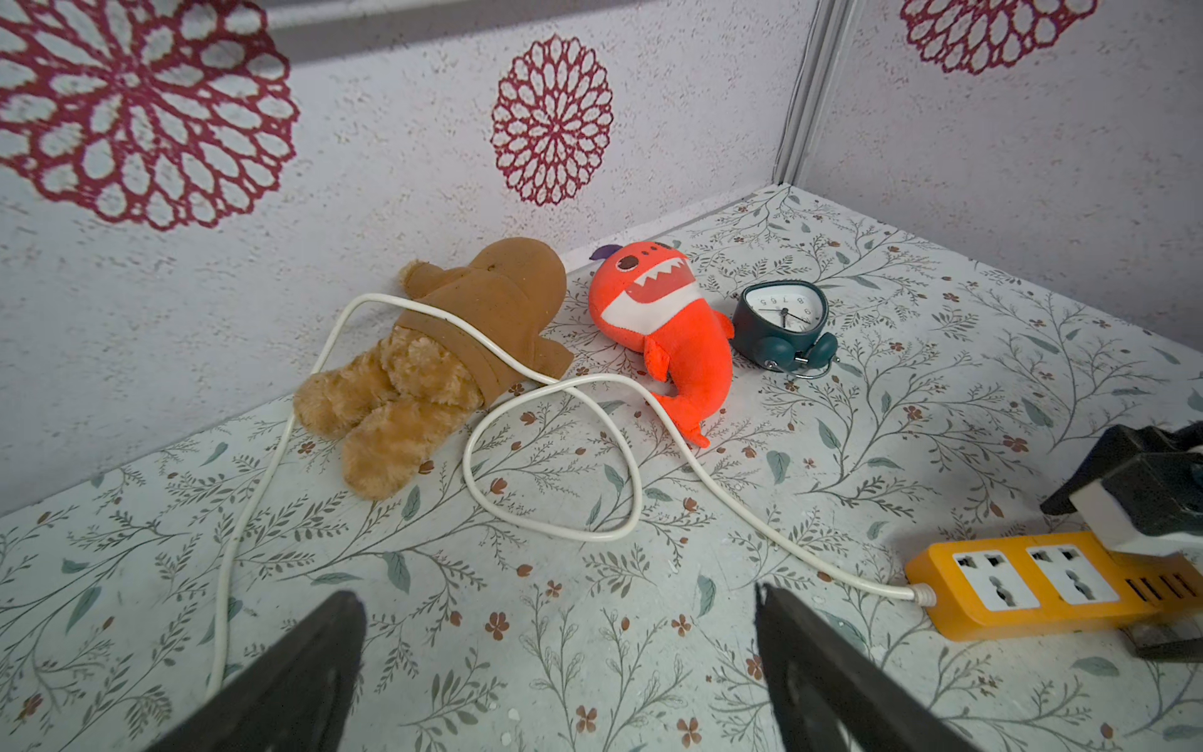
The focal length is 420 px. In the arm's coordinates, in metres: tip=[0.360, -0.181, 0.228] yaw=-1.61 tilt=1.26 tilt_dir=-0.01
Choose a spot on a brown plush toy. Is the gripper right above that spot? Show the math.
Brown plush toy: at (457, 353)
Going straight down, the gripper lands at: (601, 745)
Offset right in the picture ≈ -0.111 m
Offset up in the picture ≈ 0.238 m
Picture right, in the arm's axes = (cos(yaw), sin(yaw)) = (cos(-1.61), sin(-1.61)) = (-0.039, -0.999)
Picture up, in the arm's axes = (-sin(yaw), cos(yaw)) = (0.999, -0.039)
Move = offset right × picture right + offset up × picture up = -0.111 × (-0.039, -0.999) + 0.238 × (0.999, -0.039) = (0.242, 0.102) m
Target = tip + move = (0.360, -0.181) + (0.242, 0.102) = (0.602, -0.079) m
Distance to move = √(0.242² + 0.102²) = 0.263 m
Lined up (within 0.02 m)? 0.263 ≥ 0.02, so no
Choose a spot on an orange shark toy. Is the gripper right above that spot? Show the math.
Orange shark toy: at (677, 333)
Going straight down, the gripper lands at: (601, 745)
Offset right in the picture ≈ 0.087 m
Offset up in the picture ≈ 0.279 m
Picture right, in the arm's axes = (cos(yaw), sin(yaw)) = (cos(-1.61), sin(-1.61)) = (-0.039, -0.999)
Picture up, in the arm's axes = (-sin(yaw), cos(yaw)) = (0.999, -0.039)
Move = offset right × picture right + offset up × picture up = 0.087 × (-0.039, -0.999) + 0.279 × (0.999, -0.039) = (0.275, -0.098) m
Target = tip + move = (0.360, -0.181) + (0.275, -0.098) = (0.635, -0.279) m
Distance to move = √(0.275² + (-0.098)²) = 0.292 m
Lined up (within 0.02 m)? 0.292 ≥ 0.02, so no
